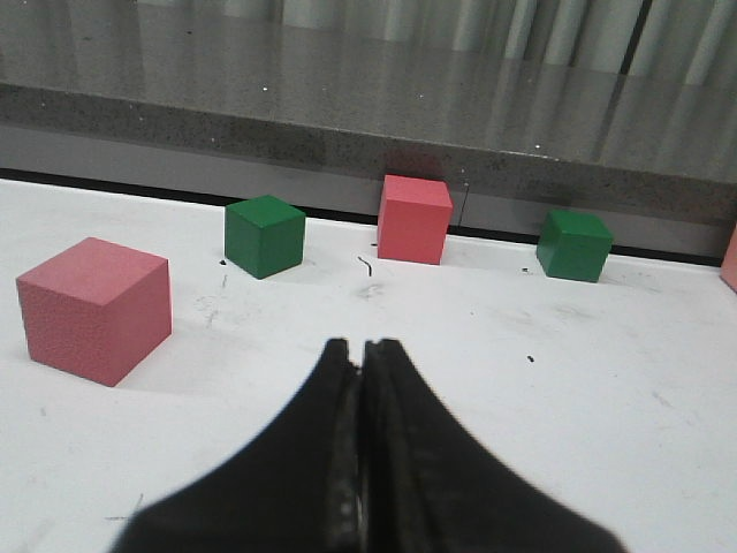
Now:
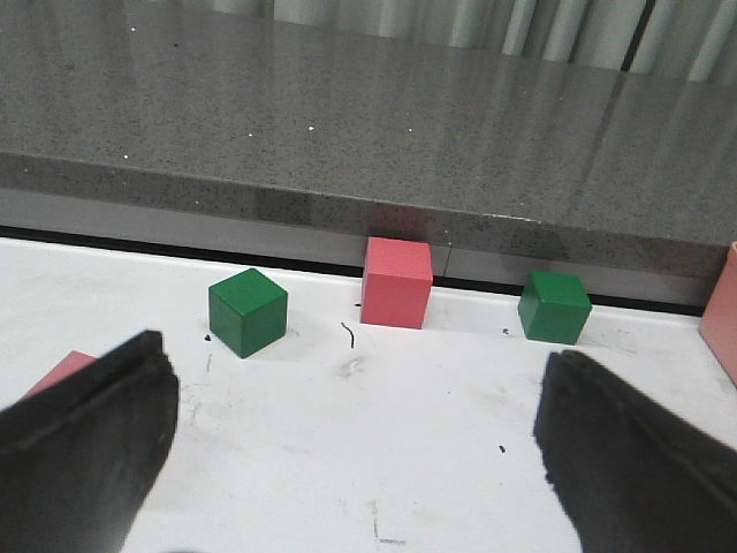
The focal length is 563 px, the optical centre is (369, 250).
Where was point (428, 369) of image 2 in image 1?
[449, 295]
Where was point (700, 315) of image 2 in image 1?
[719, 264]
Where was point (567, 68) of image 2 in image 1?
[568, 69]
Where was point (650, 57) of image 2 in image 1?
[647, 61]
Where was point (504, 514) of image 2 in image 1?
[539, 411]
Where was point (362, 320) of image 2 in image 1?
[379, 256]
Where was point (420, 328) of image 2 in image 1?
[439, 264]
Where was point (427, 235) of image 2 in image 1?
[444, 174]
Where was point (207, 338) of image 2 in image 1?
[223, 262]
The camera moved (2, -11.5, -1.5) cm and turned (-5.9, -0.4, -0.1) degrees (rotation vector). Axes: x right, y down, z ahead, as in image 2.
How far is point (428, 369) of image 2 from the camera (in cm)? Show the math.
Match in image 1: (449, 295)
Lens distortion: small
Corrected for the turn = (449, 295) rotated by (5.9, 0.4, 0.1) degrees = (453, 237)
Shift in y = 237 − 369 = -132 px
Pixels from centre = 237 − 250 = -13 px
Depth = (focal length × move down − pixels from centre × move ahead) ÷ shift = (563 × (-11.5) − (-13) × (-1.5)) ÷ (-132) = (-6474.5 − 19.5) ÷ (-132) = -6494 ÷ (-132) = 49.2 cm
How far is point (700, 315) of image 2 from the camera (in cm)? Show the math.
Match in image 1: (719, 264)
Lens distortion: small
Corrected for the turn = (719, 264) rotated by (5.9, 0.4, 0.1) degrees = (725, 206)
Shift in y = 206 − 315 = -109 px
Pixels from centre = 206 − 250 = -44 px
Depth = (focal length × move down − pixels from centre × move ahead) ÷ shift = (563 × (-11.5) − (-44) × (-1.5)) ÷ (-109) = (-6474.5 − 66) ÷ (-109) = -6540.5 ÷ (-109) = 60.0 cm
